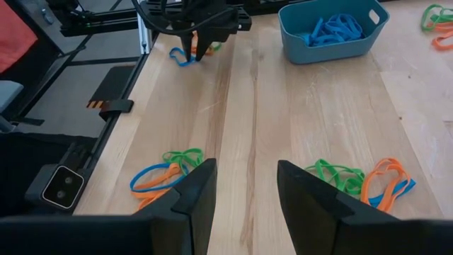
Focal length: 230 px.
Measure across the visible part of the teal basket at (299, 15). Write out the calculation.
Real size ≈ 15.0 cm
Opposite edges: (282, 36), (387, 20)
Size in pixels = √((387 − 282)² + (36 − 20)²) = 106 px
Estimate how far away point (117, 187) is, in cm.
30.3
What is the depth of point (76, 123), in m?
1.567
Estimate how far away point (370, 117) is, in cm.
30.4
